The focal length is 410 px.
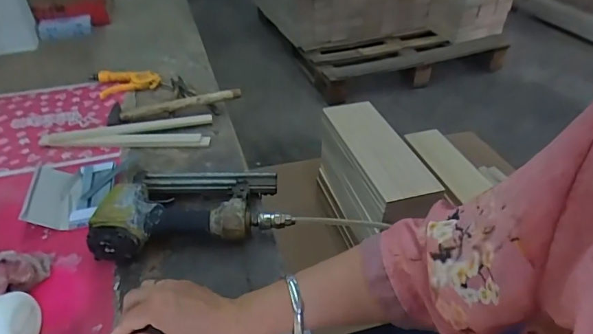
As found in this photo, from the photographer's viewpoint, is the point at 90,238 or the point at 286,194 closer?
the point at 90,238

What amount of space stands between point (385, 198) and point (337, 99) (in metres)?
1.630

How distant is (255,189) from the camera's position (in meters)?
0.606

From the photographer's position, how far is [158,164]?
679 mm

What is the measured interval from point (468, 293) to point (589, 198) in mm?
103

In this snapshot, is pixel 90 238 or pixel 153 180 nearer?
pixel 90 238

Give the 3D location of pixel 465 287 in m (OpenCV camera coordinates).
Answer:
(0.110, 0.079, 0.271)

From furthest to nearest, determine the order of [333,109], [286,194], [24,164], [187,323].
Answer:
[286,194] > [333,109] > [24,164] > [187,323]

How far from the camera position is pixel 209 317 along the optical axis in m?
0.391

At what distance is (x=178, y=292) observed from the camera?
0.398 m

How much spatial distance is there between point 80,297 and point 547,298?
19.20 inches

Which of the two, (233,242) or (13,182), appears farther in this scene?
(13,182)

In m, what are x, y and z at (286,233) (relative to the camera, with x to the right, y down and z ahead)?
(-0.013, 0.088, 0.547)

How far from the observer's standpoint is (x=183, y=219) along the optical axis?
1.741ft

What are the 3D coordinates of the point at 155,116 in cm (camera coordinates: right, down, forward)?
(-26.1, -9.3, 76.6)

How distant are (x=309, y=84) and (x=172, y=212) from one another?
6.426 feet

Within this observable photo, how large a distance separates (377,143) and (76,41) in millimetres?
840

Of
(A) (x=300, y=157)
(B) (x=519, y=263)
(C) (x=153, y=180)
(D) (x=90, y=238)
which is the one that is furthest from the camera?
(A) (x=300, y=157)

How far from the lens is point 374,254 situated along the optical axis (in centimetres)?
38.1

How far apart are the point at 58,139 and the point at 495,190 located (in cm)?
69.1

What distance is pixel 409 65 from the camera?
2266 millimetres

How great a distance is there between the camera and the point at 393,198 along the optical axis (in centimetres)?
62.5

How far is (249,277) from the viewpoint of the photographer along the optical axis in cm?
51.1
